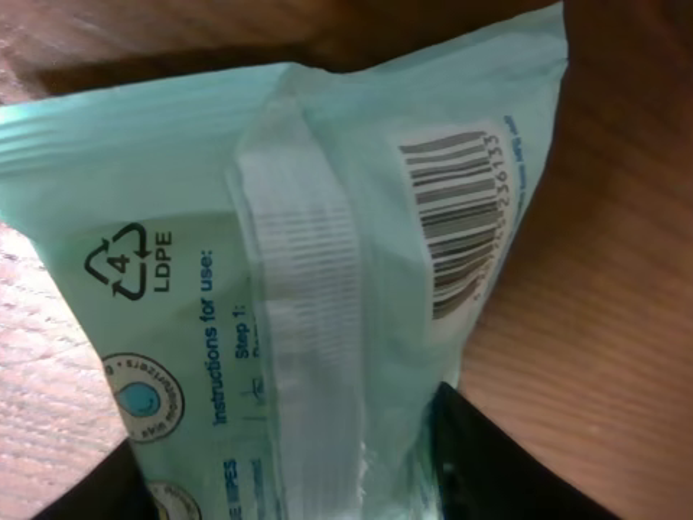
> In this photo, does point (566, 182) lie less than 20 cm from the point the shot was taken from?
Yes.
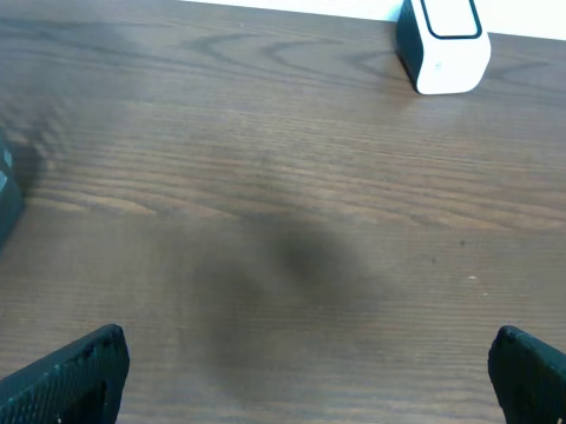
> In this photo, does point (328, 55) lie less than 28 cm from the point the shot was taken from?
No.
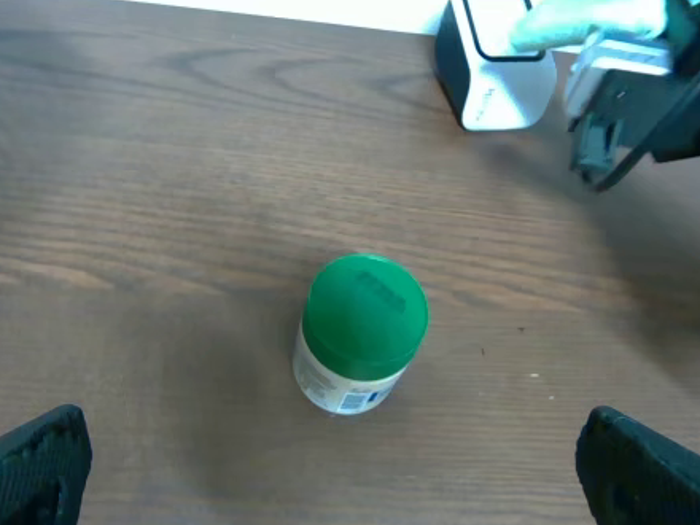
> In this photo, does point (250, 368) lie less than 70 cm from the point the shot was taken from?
Yes.
